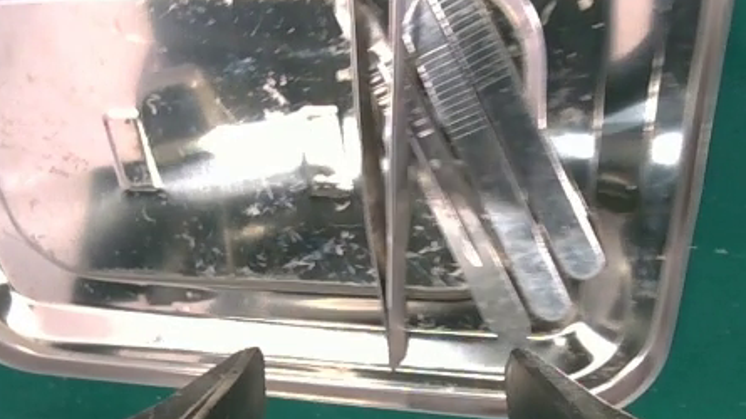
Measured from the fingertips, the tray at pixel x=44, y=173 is 5.1 in away.
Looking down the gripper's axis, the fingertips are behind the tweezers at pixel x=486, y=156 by 2.0 in.
